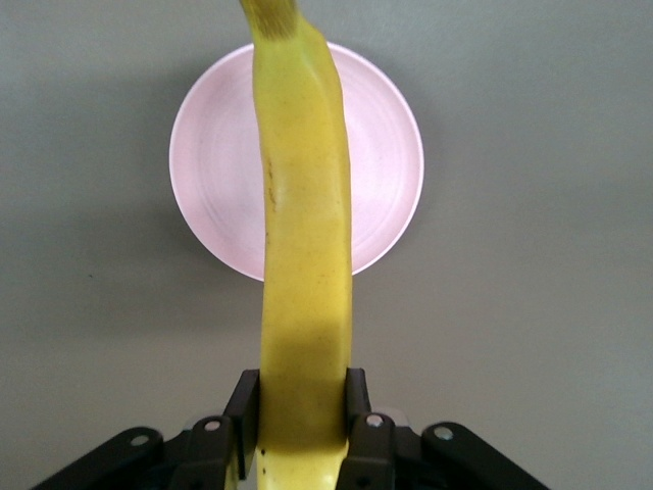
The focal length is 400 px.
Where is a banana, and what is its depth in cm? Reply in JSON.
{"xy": [298, 92], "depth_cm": 12.1}
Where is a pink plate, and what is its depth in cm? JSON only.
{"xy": [216, 174], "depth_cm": 32.3}
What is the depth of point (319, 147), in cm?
12.7
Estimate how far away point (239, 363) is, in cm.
42.0
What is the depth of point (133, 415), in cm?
45.1
